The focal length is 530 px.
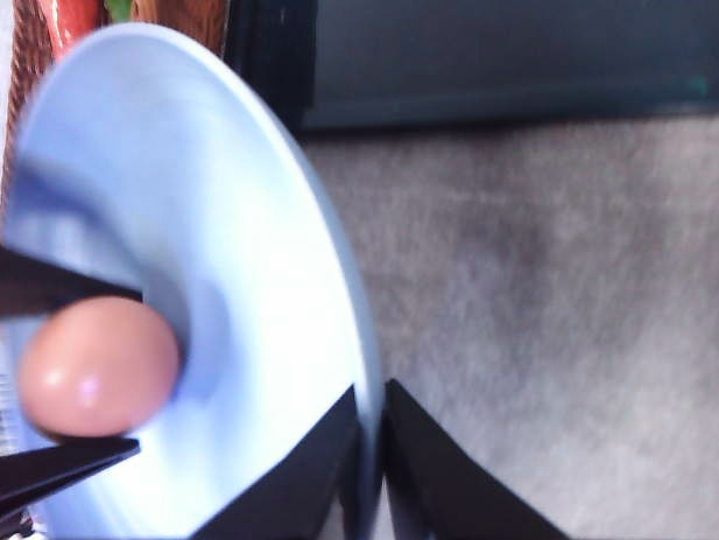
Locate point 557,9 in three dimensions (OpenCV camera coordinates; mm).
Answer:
(66, -87, 175)

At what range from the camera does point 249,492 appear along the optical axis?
0.08m

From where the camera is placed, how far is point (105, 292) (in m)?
0.19

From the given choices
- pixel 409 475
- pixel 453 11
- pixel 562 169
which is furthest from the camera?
pixel 453 11

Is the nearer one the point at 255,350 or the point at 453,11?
the point at 255,350

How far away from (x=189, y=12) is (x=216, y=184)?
17.2 centimetres

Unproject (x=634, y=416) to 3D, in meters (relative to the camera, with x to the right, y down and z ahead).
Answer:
(0.082, 0.044, 0.156)

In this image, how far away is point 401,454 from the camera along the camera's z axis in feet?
0.29

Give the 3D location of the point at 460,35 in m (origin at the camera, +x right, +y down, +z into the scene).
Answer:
(0.038, -0.089, 0.200)

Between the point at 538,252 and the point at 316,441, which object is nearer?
the point at 316,441

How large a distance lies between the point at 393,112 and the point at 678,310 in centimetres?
12.8

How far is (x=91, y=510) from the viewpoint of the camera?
18.5 centimetres

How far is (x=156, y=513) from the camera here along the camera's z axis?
174 millimetres

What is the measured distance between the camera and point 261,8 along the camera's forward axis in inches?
11.25

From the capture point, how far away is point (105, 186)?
0.617 ft

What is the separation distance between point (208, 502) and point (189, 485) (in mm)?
11

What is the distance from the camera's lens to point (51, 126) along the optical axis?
17.5 centimetres

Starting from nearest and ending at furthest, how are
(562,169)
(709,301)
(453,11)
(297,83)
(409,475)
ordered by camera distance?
(409,475) < (709,301) < (562,169) < (453,11) < (297,83)

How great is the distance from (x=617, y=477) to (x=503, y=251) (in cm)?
7.9

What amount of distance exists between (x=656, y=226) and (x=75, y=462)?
187 millimetres

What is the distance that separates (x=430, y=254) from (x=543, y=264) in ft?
0.15

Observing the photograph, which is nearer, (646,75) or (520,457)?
(646,75)

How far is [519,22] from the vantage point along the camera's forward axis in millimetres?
184
